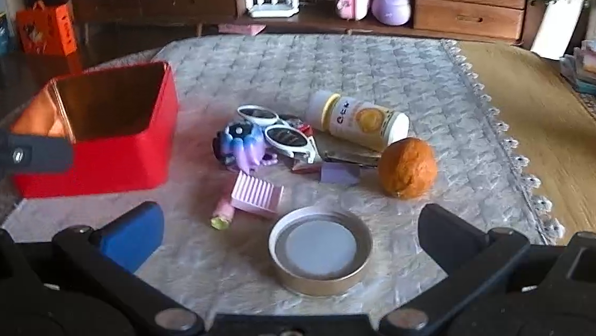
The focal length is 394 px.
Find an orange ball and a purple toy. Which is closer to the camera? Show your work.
Orange ball: at (407, 167), depth: about 31.8 cm
Purple toy: at (243, 148), depth: about 36.1 cm
Comparison: 31.8 < 36.1
Answer: orange ball
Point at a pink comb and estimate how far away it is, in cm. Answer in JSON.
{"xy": [251, 195], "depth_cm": 34.1}
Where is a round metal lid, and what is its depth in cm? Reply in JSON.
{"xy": [321, 251], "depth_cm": 27.7}
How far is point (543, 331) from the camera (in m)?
0.046
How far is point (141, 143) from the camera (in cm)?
34.3
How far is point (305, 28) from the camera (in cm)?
204.0
